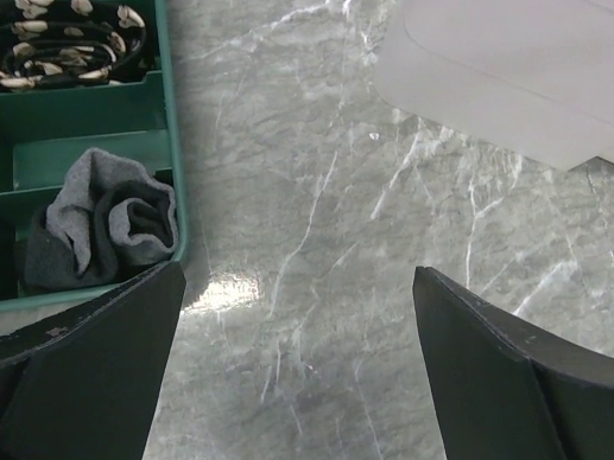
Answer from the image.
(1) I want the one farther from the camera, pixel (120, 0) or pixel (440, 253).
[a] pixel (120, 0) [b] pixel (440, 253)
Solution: b
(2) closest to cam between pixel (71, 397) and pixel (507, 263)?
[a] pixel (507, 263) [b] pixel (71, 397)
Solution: b
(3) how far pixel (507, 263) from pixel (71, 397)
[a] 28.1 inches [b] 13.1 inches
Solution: b
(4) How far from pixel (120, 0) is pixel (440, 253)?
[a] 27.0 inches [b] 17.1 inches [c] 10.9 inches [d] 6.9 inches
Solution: c
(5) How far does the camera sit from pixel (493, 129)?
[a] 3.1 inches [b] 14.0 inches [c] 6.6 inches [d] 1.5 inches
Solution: b
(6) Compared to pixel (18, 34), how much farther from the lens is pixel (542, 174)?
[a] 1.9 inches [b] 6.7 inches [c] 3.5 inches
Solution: c
